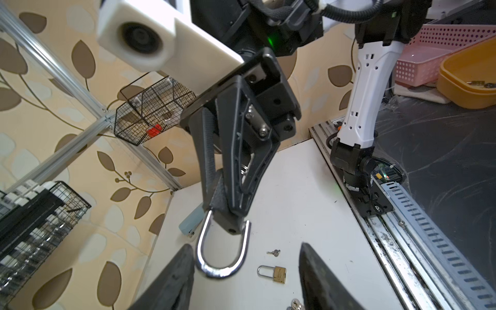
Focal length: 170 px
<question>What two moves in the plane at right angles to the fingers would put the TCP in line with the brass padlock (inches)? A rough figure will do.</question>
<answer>Right: 3 in, down: 13 in.</answer>
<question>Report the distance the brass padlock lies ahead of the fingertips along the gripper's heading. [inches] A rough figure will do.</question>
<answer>8 in.</answer>
